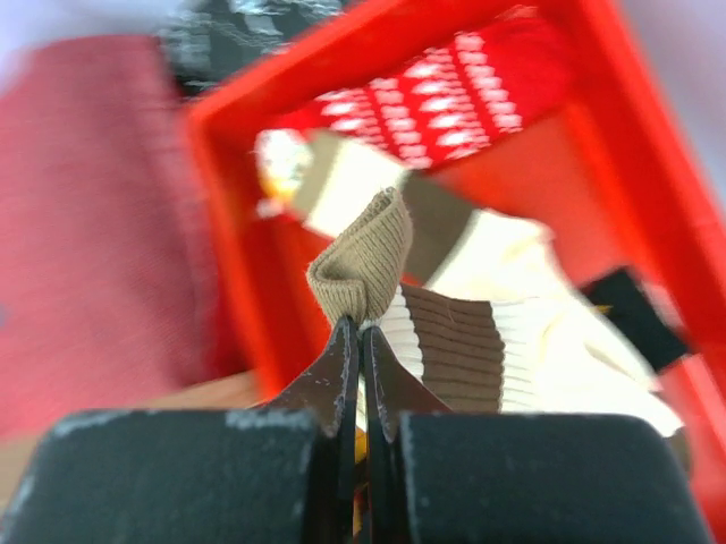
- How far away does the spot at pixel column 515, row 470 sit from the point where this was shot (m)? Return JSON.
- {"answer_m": 0.032}
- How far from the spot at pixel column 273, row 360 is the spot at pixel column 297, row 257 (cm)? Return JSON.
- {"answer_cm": 9.9}
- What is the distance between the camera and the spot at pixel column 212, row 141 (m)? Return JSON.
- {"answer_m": 0.342}
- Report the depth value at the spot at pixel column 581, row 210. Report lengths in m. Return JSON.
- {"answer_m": 0.318}
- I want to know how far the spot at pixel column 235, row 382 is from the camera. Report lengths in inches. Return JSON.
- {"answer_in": 12.0}
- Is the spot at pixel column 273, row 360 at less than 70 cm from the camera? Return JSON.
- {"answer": true}
